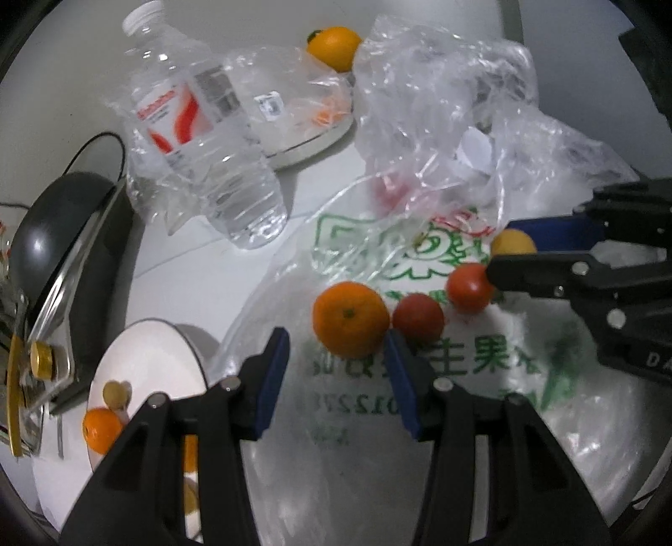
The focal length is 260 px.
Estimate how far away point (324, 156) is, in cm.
27.5
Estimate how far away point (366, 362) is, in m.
0.14
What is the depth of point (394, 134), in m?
0.15
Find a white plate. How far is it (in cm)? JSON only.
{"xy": [150, 355], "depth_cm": 16.1}
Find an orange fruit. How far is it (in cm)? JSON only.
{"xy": [351, 317], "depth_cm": 11.8}
